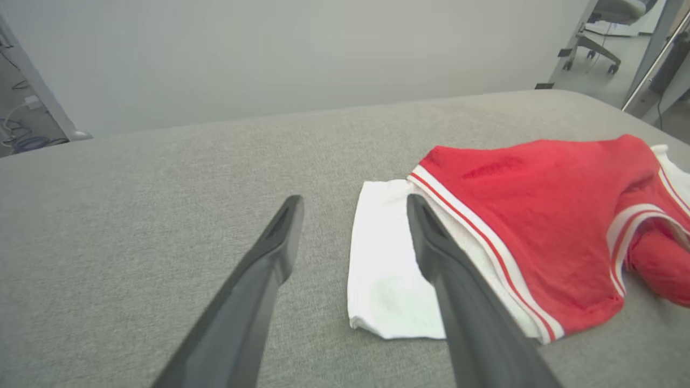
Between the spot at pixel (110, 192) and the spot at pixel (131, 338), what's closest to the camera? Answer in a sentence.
That's the spot at pixel (131, 338).
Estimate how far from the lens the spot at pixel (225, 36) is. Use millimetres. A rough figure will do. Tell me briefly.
498 millimetres from the camera.
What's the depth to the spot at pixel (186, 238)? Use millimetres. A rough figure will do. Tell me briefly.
Estimated at 208 millimetres.
